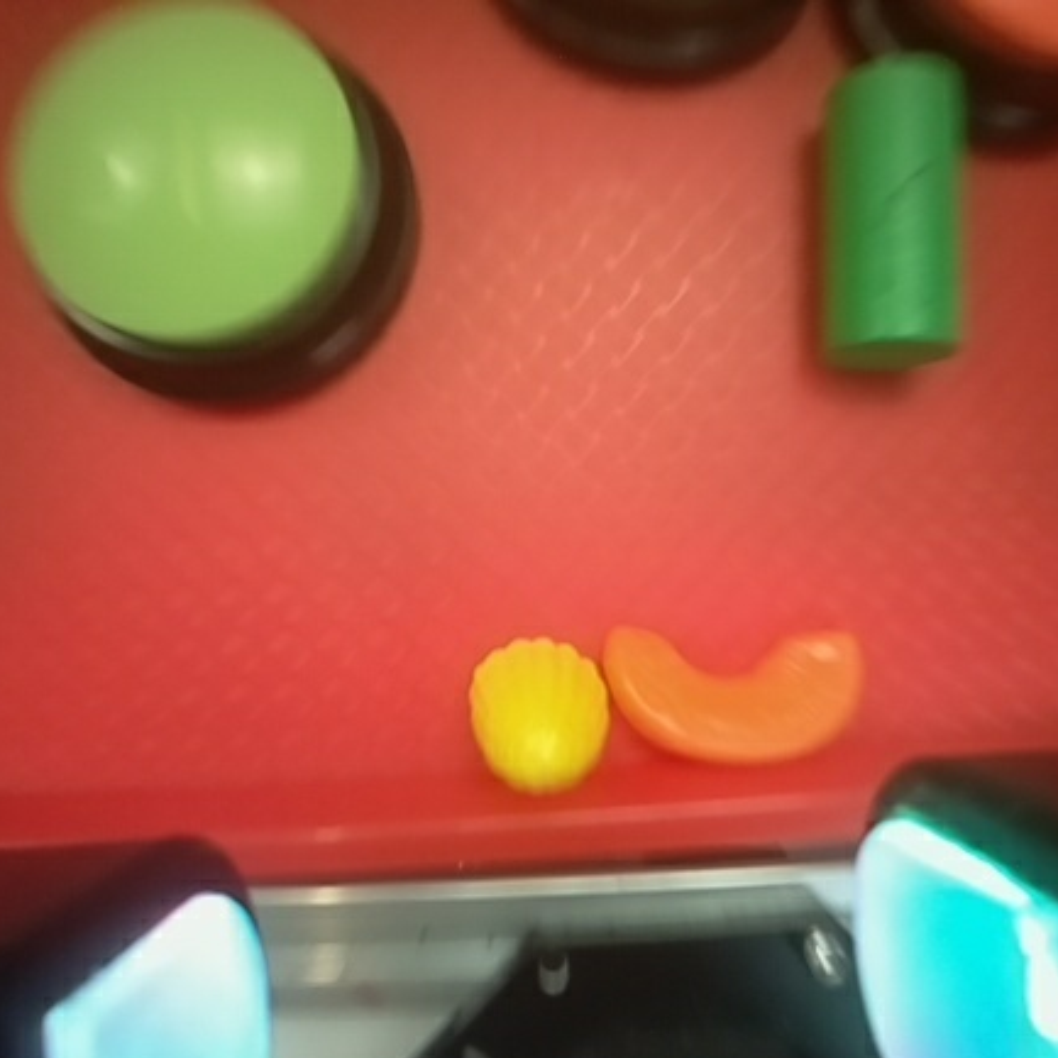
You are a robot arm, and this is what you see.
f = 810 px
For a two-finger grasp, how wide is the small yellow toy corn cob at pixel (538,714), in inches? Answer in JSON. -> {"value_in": 1.2}
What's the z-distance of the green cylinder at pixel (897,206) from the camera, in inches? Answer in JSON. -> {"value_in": 6.5}
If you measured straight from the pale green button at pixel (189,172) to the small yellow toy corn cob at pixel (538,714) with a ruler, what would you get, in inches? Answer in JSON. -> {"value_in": 4.9}
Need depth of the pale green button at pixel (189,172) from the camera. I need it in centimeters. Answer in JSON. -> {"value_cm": 14.8}
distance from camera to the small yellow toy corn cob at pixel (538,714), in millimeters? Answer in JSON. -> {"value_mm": 162}
